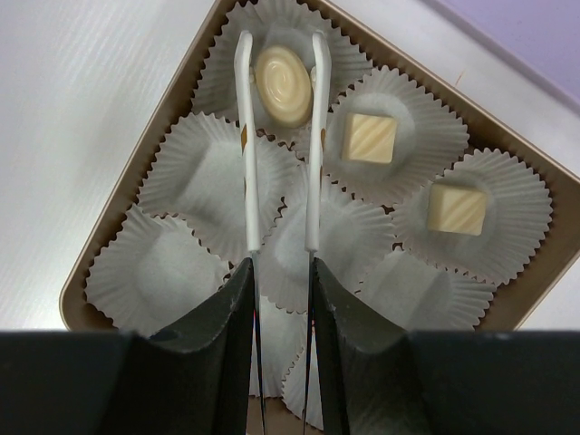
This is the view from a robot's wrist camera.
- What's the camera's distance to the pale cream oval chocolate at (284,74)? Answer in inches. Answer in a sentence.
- From the lens, the pale cream oval chocolate at (284,74) is about 6.0 in away.
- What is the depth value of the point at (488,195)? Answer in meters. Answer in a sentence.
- The z-distance from the camera to the point at (488,195) is 0.187 m.
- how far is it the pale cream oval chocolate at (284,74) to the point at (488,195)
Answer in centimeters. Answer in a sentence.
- The direct distance between the pale cream oval chocolate at (284,74) and the point at (488,195) works out to 12.4 cm.
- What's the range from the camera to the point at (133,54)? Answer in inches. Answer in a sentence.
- The camera is separated from the point at (133,54) by 7.7 in.
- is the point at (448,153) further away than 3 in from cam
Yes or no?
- Yes
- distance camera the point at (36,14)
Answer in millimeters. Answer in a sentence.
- Measured from the camera, the point at (36,14) is 192 mm away.
